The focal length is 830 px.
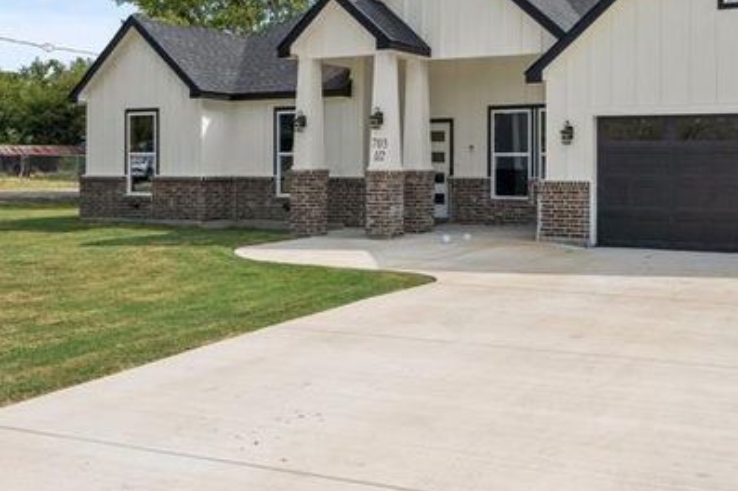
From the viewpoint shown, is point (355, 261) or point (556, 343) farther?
point (355, 261)

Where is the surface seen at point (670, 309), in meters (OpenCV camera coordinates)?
(3.29, 0.70, 8.75)

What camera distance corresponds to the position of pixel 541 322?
328 inches

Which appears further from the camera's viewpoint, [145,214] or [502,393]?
[145,214]

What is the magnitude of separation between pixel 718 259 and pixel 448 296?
16.4 ft

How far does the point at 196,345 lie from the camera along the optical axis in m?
7.99

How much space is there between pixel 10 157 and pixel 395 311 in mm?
50322

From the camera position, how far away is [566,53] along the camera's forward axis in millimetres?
14149

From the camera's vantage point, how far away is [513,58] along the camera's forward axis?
675 inches

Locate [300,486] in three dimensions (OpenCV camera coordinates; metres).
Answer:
(-0.32, 1.22, 4.57)

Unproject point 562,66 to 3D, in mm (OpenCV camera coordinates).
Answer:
(3455, -3202, 14217)

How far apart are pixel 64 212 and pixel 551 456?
79.0ft

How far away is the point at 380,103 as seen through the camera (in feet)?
54.1

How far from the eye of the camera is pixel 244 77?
21.6m

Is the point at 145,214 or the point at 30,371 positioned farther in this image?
the point at 145,214

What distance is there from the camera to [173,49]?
21156 mm

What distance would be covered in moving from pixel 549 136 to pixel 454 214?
15.0 ft

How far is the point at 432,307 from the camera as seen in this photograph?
9302 millimetres

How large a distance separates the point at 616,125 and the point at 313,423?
10.0m

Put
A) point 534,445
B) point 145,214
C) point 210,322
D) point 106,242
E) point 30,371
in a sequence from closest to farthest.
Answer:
point 534,445, point 30,371, point 210,322, point 106,242, point 145,214

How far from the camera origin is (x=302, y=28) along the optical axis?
17133 millimetres

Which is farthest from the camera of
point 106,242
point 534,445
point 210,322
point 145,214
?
point 145,214

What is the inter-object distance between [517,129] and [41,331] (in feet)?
37.5
